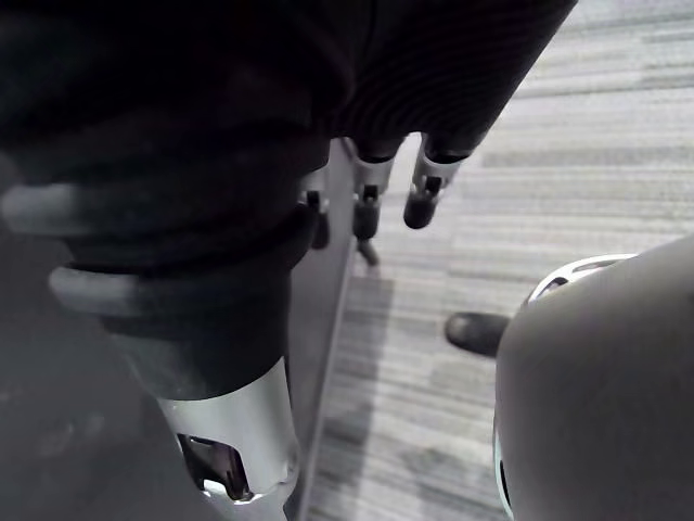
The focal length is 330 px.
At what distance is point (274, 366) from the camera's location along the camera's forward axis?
7.8 centimetres

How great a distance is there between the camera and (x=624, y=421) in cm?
11.6

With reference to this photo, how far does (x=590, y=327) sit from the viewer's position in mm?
130

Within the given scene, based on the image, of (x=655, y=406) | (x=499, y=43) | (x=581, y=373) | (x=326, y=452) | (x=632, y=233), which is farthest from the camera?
(x=326, y=452)

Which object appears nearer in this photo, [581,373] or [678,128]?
[581,373]

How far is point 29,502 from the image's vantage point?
0.130 m

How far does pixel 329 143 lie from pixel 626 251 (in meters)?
0.621

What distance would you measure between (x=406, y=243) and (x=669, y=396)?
1.826 ft

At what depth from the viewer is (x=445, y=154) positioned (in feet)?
0.380

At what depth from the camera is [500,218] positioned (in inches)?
23.22

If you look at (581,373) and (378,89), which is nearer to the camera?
(378,89)

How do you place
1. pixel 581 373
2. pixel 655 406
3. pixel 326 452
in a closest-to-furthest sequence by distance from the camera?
pixel 655 406 → pixel 581 373 → pixel 326 452

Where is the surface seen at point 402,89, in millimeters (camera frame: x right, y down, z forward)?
(14, -41, 74)

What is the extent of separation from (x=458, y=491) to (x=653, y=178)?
580 millimetres

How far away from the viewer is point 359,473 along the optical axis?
1.938 feet

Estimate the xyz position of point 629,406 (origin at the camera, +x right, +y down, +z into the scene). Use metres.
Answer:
(0.100, 0.046, 0.114)

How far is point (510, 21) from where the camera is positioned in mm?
60

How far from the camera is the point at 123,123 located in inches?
1.61

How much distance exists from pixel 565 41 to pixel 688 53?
0.636ft

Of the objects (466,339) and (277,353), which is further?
(466,339)

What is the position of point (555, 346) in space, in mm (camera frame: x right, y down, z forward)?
(91, 31, 141)

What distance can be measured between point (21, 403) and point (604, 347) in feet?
0.738

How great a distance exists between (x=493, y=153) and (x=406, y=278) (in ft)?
0.940
